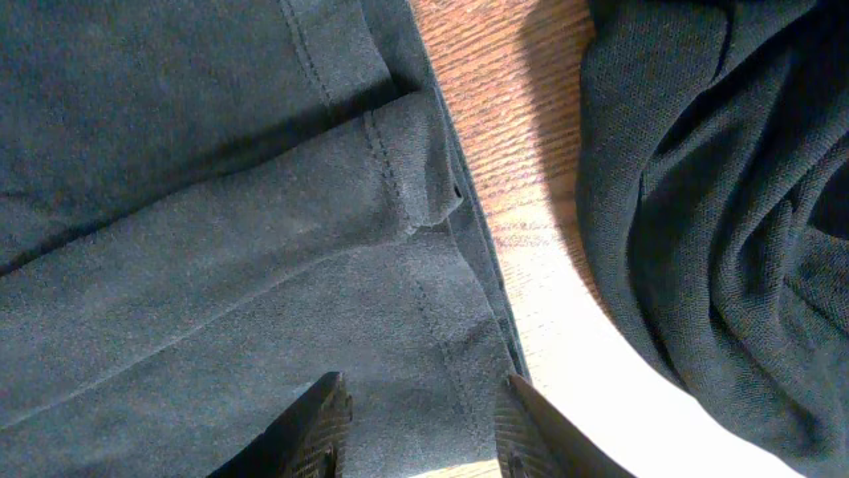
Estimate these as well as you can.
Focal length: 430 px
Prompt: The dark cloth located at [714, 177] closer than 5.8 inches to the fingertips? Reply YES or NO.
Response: YES

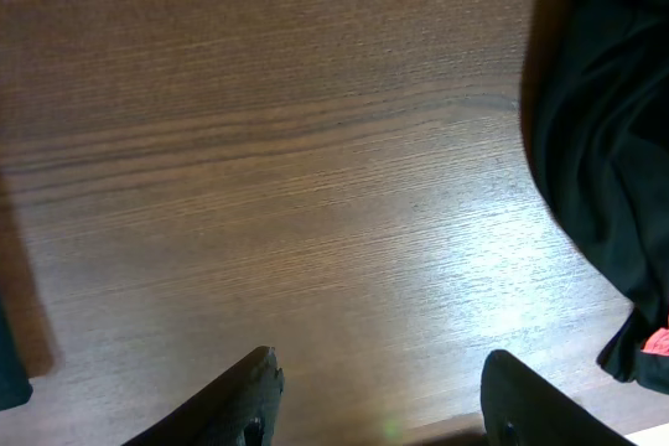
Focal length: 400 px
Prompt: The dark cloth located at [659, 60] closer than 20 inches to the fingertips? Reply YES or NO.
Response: YES

